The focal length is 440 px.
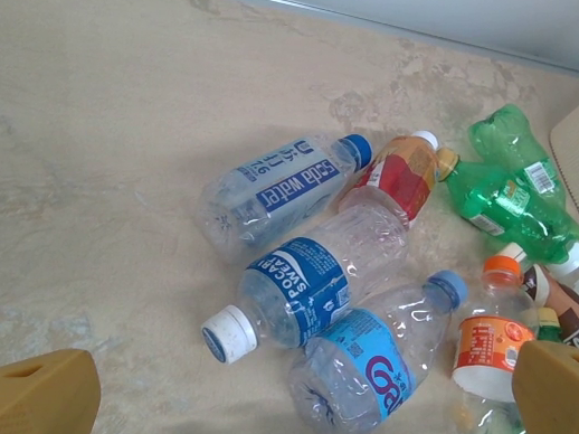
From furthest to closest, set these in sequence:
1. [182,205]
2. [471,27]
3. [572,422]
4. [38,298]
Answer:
[471,27]
[182,205]
[38,298]
[572,422]

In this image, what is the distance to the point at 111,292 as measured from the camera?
288mm

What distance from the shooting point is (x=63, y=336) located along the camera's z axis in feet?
0.876

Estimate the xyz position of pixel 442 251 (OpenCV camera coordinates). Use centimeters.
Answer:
(14.7, 3.3, 41.6)

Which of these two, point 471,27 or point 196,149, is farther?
point 471,27

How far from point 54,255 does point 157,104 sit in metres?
0.154

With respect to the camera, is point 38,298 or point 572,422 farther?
point 38,298

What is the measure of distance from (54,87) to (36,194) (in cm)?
9.7

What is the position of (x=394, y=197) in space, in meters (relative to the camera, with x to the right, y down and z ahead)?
(0.082, -0.015, 0.341)

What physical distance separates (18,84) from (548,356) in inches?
15.03

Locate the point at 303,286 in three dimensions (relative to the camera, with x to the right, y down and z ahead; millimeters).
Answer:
(9, 43, 270)

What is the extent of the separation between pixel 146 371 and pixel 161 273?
6.5cm

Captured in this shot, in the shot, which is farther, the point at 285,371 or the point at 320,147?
the point at 320,147

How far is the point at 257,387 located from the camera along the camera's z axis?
0.295 metres

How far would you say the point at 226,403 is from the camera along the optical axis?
11.17 inches

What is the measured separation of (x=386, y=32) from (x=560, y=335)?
1.333ft

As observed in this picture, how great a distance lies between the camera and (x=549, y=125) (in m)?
0.608

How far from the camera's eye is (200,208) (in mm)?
314

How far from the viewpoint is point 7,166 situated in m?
0.301

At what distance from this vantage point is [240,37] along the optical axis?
1.479 ft

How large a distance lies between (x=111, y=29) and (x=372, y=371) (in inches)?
14.26

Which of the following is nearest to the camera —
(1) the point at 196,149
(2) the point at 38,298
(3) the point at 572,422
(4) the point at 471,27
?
(3) the point at 572,422

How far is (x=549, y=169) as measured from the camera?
1.463 feet
